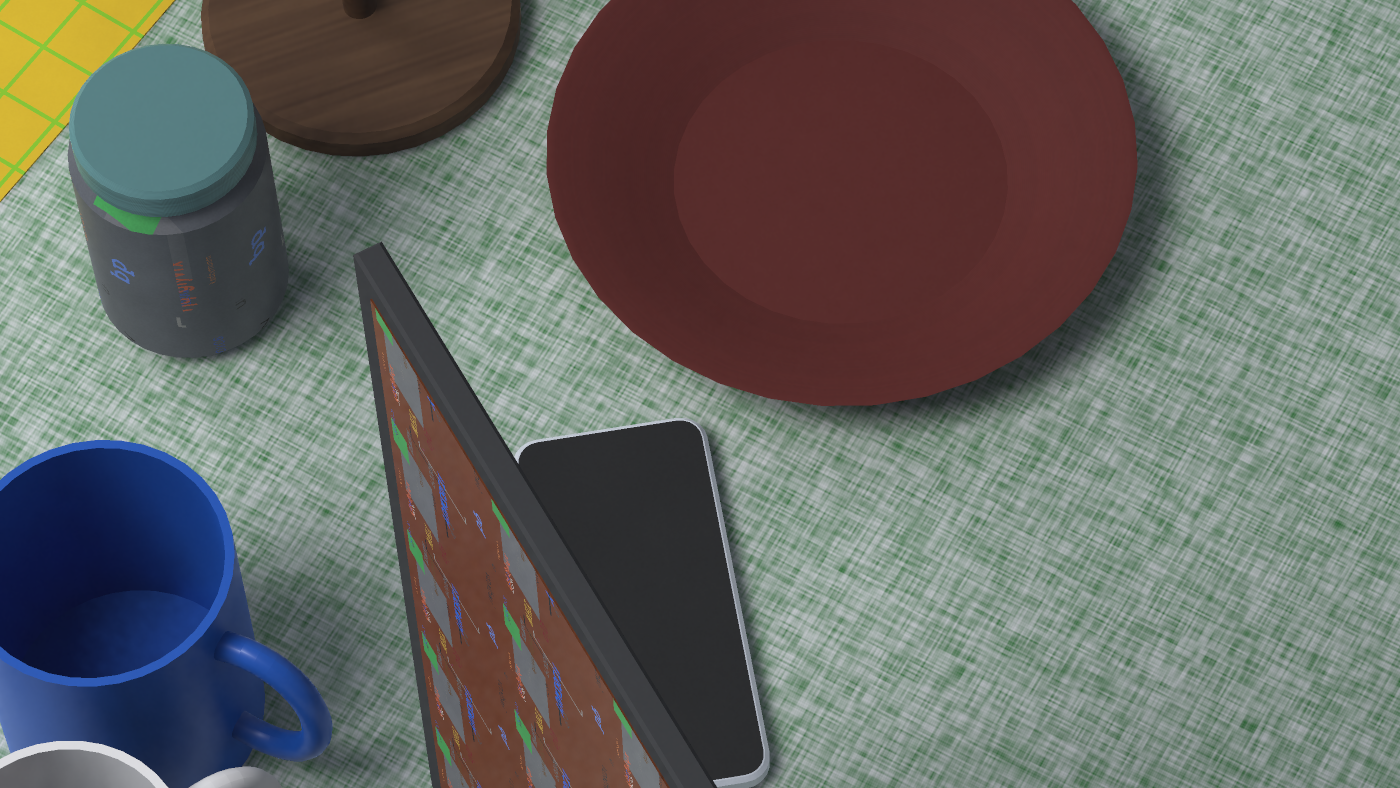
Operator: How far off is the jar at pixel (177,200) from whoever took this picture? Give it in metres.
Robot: 1.58 meters.
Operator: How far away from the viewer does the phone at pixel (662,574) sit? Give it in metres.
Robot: 1.61 meters.
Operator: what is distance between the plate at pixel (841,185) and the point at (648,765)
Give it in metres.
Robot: 0.60 meters.
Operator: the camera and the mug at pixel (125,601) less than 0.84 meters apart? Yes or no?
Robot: No.
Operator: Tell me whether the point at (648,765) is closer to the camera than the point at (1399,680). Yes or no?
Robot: Yes.
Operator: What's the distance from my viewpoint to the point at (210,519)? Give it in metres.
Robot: 1.54 meters.
